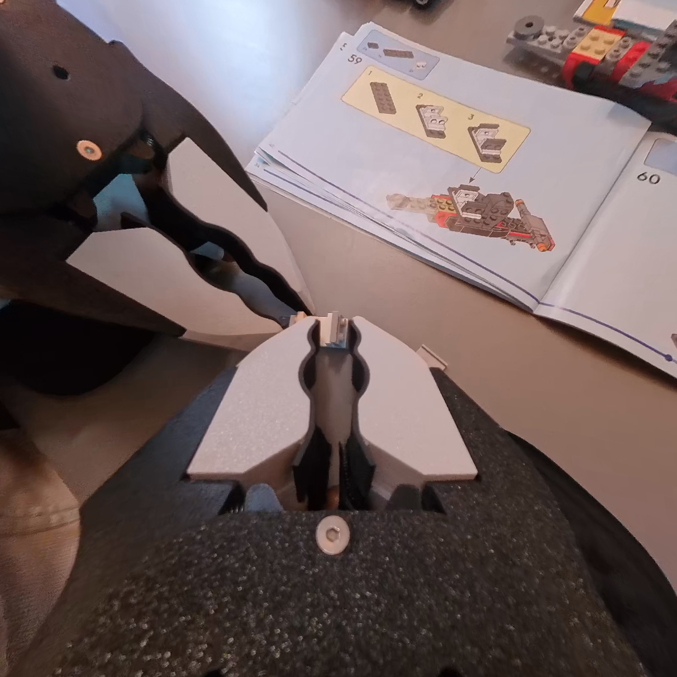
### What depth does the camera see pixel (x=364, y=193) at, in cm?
17 centimetres

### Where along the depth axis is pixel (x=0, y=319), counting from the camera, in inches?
6 inches

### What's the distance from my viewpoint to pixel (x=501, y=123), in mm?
171 millimetres

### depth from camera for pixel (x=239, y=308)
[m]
0.12 metres

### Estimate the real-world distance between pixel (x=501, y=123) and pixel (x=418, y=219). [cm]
8 centimetres

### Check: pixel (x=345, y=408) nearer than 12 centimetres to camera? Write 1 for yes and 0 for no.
0

